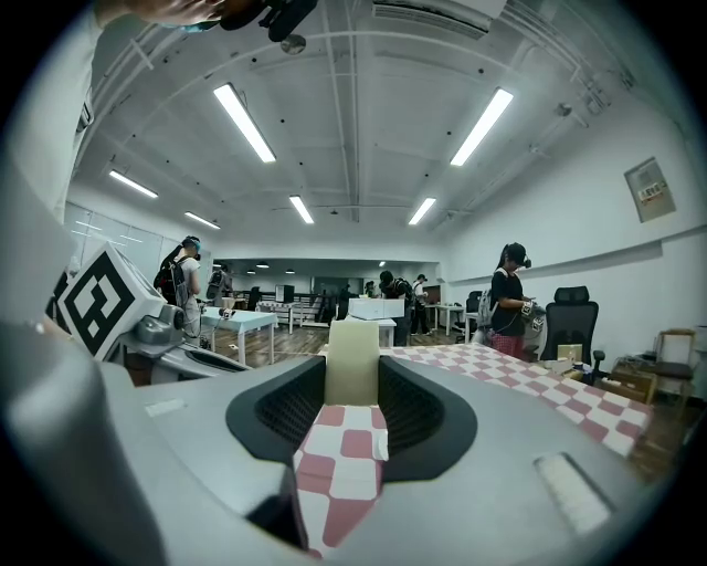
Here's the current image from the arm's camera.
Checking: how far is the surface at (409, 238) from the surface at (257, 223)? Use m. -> Around 4.90 m.
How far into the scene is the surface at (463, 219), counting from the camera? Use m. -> Around 3.70 m.
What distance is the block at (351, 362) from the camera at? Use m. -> Around 0.10 m.
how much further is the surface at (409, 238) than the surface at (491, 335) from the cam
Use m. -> Around 3.67 m.
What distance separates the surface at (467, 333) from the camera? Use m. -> Around 2.46 m.
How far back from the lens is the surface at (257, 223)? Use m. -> Around 4.98 m.
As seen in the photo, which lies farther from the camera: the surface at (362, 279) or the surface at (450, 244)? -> The surface at (362, 279).
